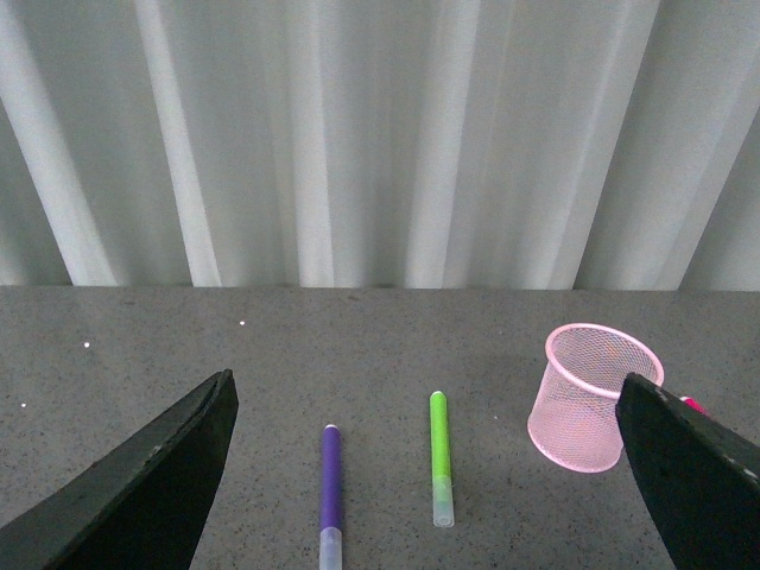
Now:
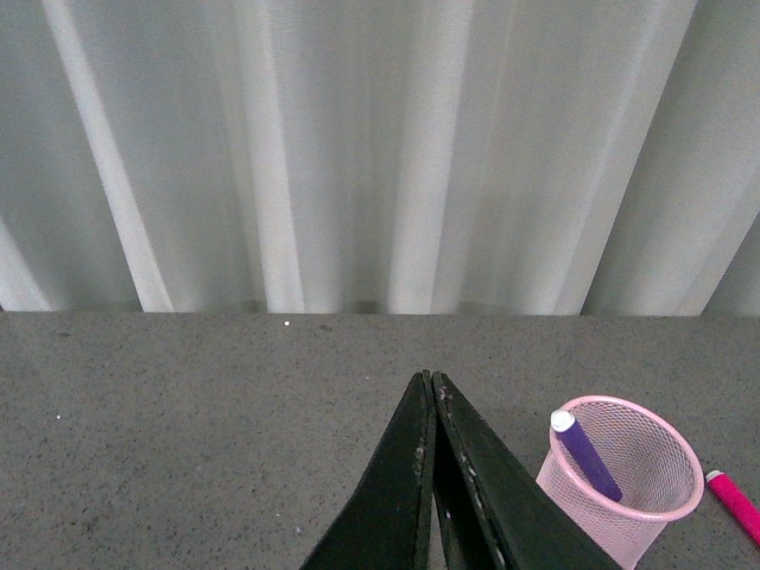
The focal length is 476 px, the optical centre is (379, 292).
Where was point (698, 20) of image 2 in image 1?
[657, 38]
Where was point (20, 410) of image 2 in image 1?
[104, 356]
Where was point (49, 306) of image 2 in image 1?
[115, 282]
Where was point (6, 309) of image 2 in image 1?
[78, 284]
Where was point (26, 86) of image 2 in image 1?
[114, 93]
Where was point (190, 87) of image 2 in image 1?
[246, 93]
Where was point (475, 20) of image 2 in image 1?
[479, 37]
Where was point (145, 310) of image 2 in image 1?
[196, 285]
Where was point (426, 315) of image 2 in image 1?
[439, 289]
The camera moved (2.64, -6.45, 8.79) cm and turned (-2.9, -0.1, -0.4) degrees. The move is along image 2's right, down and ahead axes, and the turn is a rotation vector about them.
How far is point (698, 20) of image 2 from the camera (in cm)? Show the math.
Match in image 1: (657, 38)
Lens distortion: small
Corrected for the turn = (657, 38) rotated by (2.9, 0.1, 0.4) degrees = (668, 8)
Shift in x = 668 - 698 = -30 px
Pixels from centre = 668 - 379 = 289 px
Depth = (focal length * move right - pixels from centre * move ahead) / shift = (476 * 2.64 - 289 * 8.79) / (-30) = (1256.64 - 2540.31) / (-30) = -1283.67 / (-30) = 42.8 cm
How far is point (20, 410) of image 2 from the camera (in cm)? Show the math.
Match in image 1: (104, 356)
Lens distortion: small
Corrected for the turn = (104, 356) rotated by (2.9, 0.1, 0.4) degrees = (106, 330)
Shift in x = 106 - 20 = 86 px
Pixels from centre = 106 - 379 = -273 px
Depth = (focal length * move right - pixels from centre * move ahead) / shift = (476 * 2.64 - (-273) * 8.79) / 86 = (1256.64 - (-2399.67)) / 86 = 3656.31 / 86 = 42.5 cm
